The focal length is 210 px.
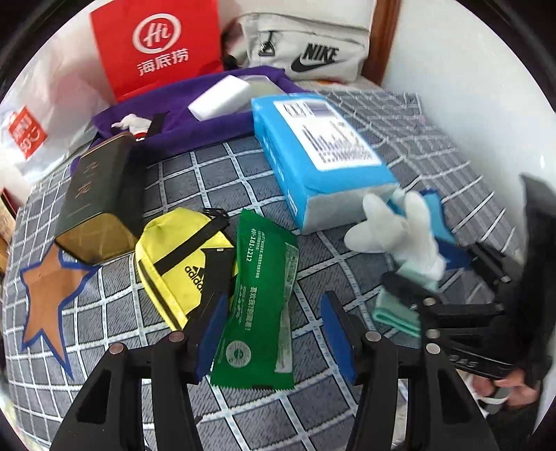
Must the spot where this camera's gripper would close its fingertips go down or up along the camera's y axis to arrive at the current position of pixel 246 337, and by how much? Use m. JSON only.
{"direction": "down", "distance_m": 0.023}

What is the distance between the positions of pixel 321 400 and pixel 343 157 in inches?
7.38

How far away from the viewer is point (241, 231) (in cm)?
15.0

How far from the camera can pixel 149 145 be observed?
7.87 inches

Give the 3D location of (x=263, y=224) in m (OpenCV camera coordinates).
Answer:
(-0.009, -0.013, 0.163)

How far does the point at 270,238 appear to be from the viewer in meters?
0.159

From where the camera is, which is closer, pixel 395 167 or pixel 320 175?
pixel 320 175

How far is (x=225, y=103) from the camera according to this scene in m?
0.229

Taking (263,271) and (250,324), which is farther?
(263,271)

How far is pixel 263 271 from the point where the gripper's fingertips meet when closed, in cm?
2.2

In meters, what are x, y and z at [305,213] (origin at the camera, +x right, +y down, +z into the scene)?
(0.022, -0.020, 0.152)

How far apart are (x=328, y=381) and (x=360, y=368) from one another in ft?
0.292

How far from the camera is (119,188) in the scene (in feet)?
0.460

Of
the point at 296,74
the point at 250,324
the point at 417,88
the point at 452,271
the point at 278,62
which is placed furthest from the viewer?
the point at 417,88

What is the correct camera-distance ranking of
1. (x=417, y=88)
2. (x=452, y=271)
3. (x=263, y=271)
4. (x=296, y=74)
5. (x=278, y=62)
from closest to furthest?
(x=263, y=271), (x=452, y=271), (x=278, y=62), (x=296, y=74), (x=417, y=88)

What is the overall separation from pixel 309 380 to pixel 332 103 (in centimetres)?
39.4

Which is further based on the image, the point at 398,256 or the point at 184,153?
the point at 184,153

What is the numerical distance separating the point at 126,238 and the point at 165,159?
125mm

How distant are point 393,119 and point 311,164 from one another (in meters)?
0.319

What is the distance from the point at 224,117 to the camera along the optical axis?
21.4cm

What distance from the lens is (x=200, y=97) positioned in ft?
0.768

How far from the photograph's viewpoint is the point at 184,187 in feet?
0.681

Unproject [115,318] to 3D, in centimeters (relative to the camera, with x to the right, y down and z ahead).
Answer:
(-13.8, 6.7, 13.8)

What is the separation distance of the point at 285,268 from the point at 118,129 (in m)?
0.357

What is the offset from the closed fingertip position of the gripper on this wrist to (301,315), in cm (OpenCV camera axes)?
(2.0, 2.0, 2.1)

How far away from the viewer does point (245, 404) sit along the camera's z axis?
0.119 meters

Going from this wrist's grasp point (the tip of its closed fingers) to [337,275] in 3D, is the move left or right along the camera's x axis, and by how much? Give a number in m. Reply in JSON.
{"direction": "right", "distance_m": 0.050}
